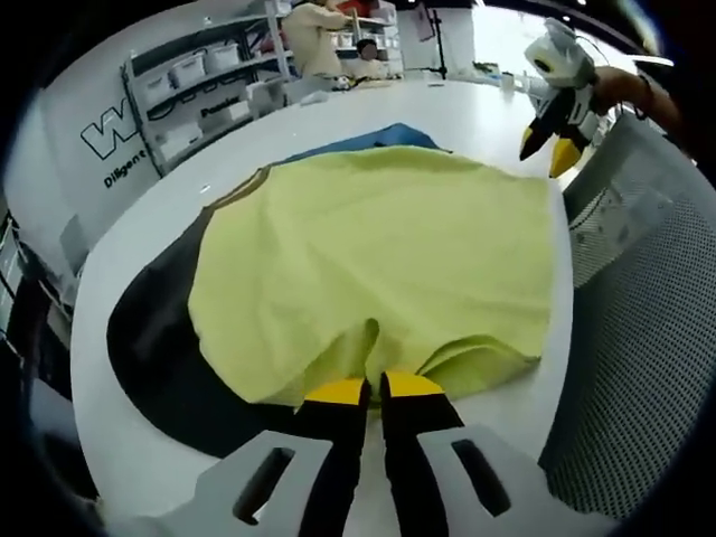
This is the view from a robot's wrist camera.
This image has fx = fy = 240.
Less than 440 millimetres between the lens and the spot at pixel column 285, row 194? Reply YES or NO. YES.
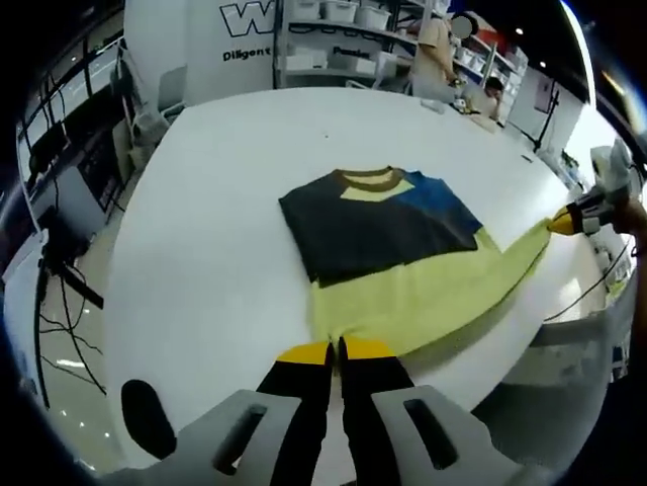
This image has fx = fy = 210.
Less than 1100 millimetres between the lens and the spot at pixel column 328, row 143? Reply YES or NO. YES.
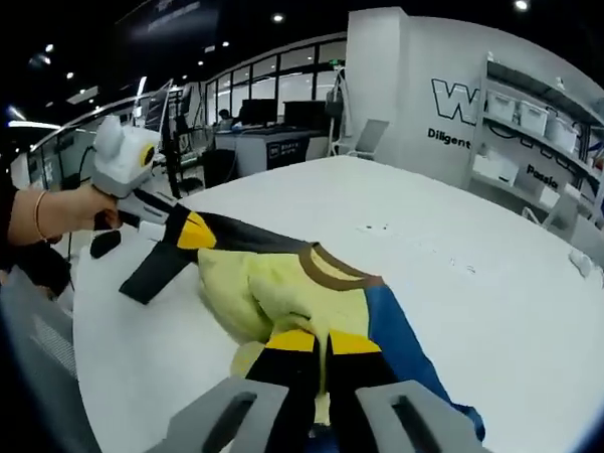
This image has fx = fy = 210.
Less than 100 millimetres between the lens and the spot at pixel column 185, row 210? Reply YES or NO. NO.
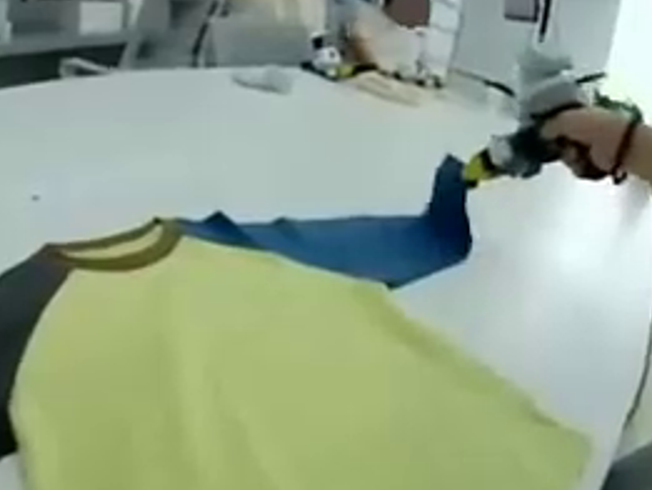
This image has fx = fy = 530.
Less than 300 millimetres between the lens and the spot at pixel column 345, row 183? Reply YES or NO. NO.
